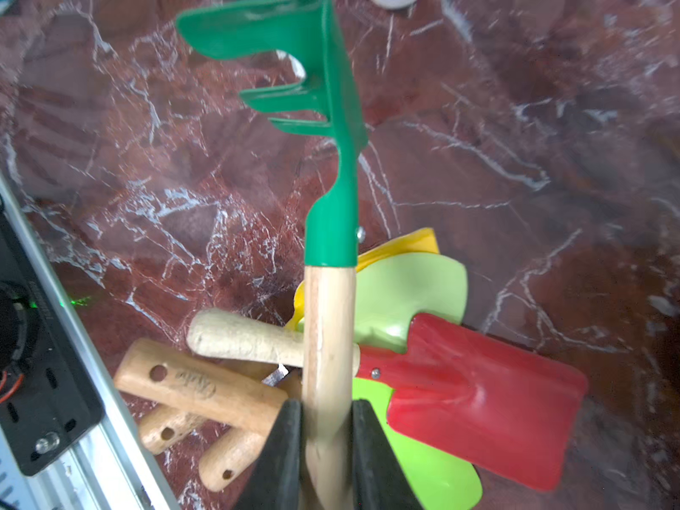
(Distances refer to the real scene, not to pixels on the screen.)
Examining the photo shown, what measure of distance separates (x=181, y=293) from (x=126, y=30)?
0.211m

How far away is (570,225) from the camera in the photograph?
17.7cm

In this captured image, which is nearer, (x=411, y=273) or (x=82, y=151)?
(x=411, y=273)

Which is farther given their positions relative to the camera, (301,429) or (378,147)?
(378,147)

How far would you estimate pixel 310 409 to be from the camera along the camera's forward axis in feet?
0.259

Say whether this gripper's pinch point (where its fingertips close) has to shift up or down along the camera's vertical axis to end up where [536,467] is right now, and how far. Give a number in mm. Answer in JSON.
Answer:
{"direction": "down", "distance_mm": 50}

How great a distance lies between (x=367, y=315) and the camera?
167 millimetres

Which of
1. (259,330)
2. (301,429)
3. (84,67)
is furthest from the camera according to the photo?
(84,67)

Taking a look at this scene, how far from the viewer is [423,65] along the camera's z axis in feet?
0.636

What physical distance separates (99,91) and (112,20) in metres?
0.058

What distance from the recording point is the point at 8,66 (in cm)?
23.9

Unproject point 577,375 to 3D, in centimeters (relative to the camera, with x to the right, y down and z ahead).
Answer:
(11.9, 5.7, 15.1)

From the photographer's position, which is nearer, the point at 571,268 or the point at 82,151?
the point at 571,268

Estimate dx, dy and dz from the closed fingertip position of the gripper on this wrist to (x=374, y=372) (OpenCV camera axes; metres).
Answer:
(0.023, 0.009, 0.060)

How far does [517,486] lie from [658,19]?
0.880 ft

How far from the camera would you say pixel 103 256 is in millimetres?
215

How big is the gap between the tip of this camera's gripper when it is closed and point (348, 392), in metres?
0.021

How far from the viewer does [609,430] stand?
0.169 metres

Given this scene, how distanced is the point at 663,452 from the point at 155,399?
0.866ft

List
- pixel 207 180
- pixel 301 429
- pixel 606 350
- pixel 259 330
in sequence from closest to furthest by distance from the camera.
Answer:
pixel 301 429 < pixel 259 330 < pixel 606 350 < pixel 207 180

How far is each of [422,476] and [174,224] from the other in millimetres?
227

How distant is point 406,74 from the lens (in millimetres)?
195

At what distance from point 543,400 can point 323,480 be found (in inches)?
4.94

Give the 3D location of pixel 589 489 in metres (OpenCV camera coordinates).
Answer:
(0.138, 0.121, 0.168)

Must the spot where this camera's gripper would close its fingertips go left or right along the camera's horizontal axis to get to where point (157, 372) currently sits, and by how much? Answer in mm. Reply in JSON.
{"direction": "left", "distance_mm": 80}

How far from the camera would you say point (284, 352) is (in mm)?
146

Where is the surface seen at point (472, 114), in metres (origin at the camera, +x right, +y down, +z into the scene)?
(0.085, -0.085, 0.188)
